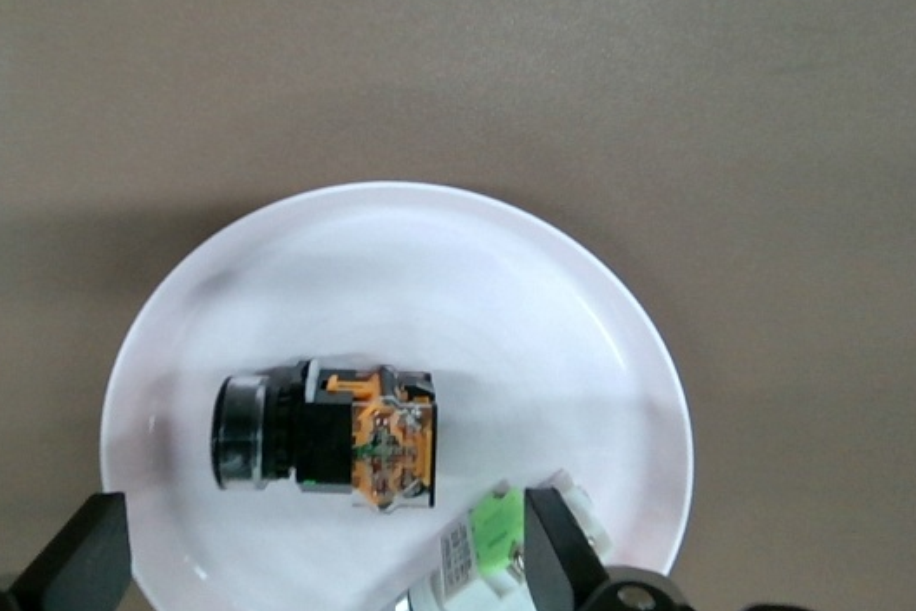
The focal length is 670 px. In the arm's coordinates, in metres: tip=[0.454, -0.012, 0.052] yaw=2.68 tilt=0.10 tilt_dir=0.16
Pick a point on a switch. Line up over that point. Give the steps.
Switch: at (328, 438)
Spot straight below the gripper: (339, 446)
Error right in the image ≈ -0.004 m
Error up in the image ≈ 0.003 m
Image right, in the arm's axes = (cos(yaw), sin(yaw)) = (cos(2.68), sin(2.68)) = (-0.895, 0.445)
Image up, in the arm's axes = (-sin(yaw), cos(yaw)) = (-0.445, -0.895)
Move = error right × image right + error up × image up = -0.004 × (-0.895, 0.445) + 0.003 × (-0.445, -0.895) = (0.002, -0.004) m
New position = tip + move = (0.454, -0.012) + (0.002, -0.004) = (0.456, -0.016) m
Distance to move = √(0.002² + (-0.004)²) = 0.004 m
Lined up before moving (within 0.02 m)? 0.004 < 0.02, so yes
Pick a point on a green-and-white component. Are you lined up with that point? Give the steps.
Green-and-white component: at (474, 591)
Spot straight below the gripper: (339, 446)
Error right in the image ≈ 0.039 m
Error up in the image ≈ -0.042 m
Image right, in the arm's axes = (cos(yaw), sin(yaw)) = (cos(2.68), sin(2.68)) = (-0.895, 0.445)
Image up, in the arm's axes = (-sin(yaw), cos(yaw)) = (-0.445, -0.895)
Move = error right × image right + error up × image up = 0.039 × (-0.895, 0.445) + (-0.042) × (-0.445, -0.895) = (-0.016, 0.055) m
New position = tip + move = (0.454, -0.012) + (-0.016, 0.055) = (0.438, 0.043) m
Distance to move = √((-0.016)² + 0.055²) = 0.057 m
Lined up (within 0.02 m)? 0.057 ≥ 0.02, so no
